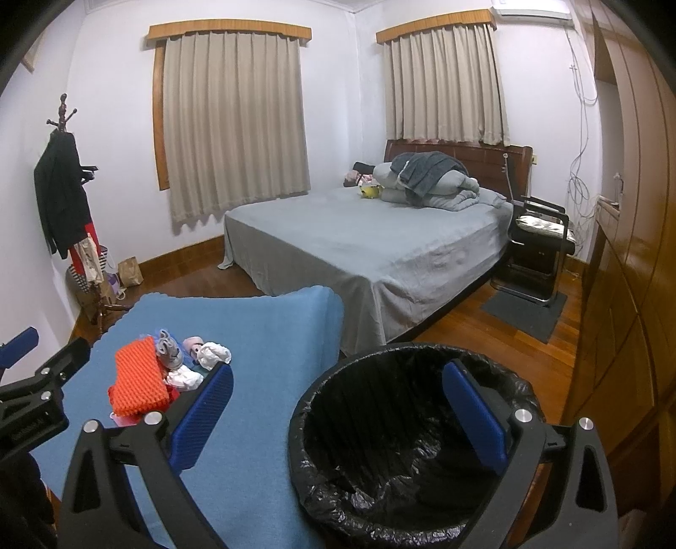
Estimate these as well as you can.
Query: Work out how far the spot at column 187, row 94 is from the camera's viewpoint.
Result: 1.60 m
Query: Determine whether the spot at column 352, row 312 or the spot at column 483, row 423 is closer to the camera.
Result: the spot at column 483, row 423
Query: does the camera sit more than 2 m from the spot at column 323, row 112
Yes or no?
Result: yes
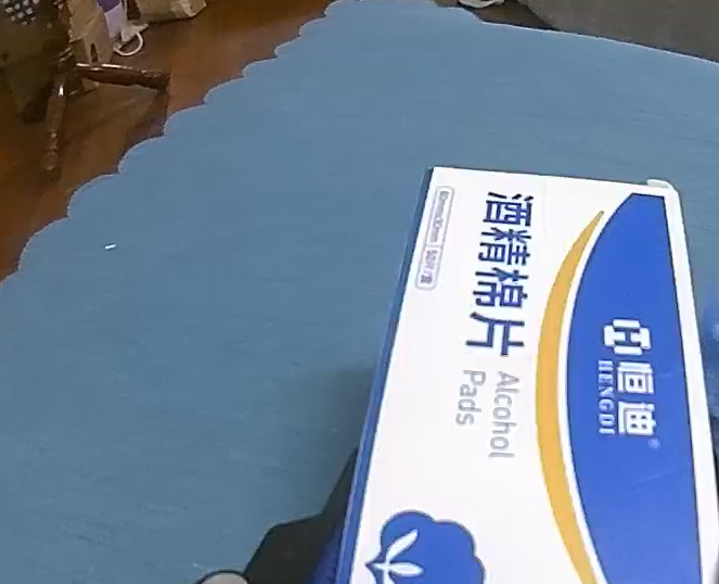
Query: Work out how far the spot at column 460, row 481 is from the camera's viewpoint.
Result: 0.09 m
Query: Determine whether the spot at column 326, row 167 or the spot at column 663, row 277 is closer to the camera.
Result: the spot at column 663, row 277
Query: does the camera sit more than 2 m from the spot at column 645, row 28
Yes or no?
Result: no
